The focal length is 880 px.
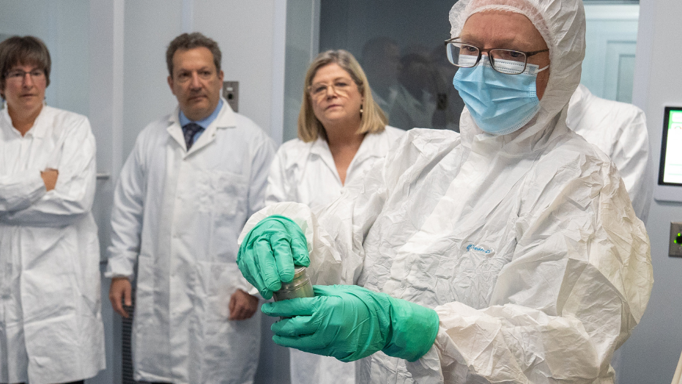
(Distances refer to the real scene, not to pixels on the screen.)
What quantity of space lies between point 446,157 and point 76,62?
1.90 metres

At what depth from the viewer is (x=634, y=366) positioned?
8.19ft

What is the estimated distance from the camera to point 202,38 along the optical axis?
2678 millimetres

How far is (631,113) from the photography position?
2.26 m

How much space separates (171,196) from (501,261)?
161cm

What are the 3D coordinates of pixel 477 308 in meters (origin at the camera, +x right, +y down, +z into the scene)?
(0.19, 0.16, 1.23)

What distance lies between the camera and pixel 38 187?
2449mm

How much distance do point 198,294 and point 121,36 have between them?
0.84 meters

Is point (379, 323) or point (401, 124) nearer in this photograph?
point (379, 323)

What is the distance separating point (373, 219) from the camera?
1.49m

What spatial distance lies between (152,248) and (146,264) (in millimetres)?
55

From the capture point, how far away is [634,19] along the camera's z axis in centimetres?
262

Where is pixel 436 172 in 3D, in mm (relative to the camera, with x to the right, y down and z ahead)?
(149, -29, 1411)

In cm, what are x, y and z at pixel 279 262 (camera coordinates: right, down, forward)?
(-9, 10, 121)

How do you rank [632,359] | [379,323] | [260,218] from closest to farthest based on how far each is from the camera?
1. [379,323]
2. [260,218]
3. [632,359]

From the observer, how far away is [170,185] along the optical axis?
8.74 feet

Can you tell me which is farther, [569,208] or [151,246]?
[151,246]

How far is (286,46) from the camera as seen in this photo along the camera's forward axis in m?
2.84

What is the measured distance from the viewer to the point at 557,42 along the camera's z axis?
132 cm

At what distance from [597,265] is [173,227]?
174 centimetres

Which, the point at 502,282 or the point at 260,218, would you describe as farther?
the point at 260,218

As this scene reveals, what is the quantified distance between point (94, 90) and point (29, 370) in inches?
35.8

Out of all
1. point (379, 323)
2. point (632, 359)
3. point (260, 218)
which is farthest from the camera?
point (632, 359)
